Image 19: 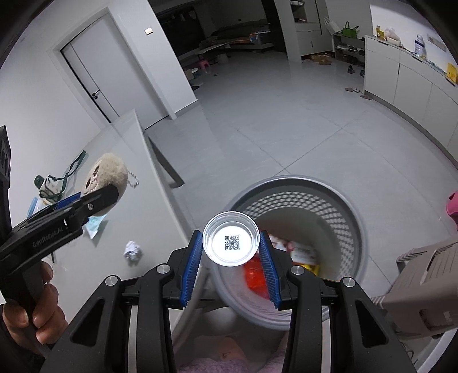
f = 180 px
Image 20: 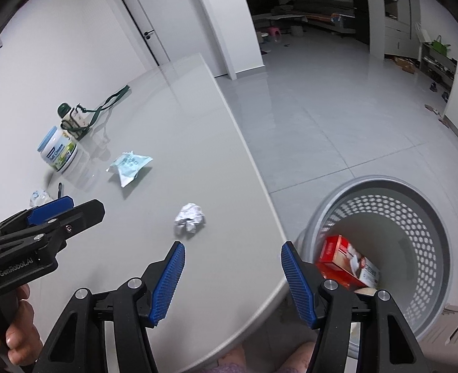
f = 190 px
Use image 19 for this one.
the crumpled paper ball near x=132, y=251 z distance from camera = 272 mm
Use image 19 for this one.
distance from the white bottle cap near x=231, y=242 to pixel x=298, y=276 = 62 mm
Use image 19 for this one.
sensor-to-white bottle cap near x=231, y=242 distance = 123 mm
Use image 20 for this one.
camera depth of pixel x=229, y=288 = 192 mm
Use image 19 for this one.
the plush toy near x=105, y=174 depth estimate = 130 mm
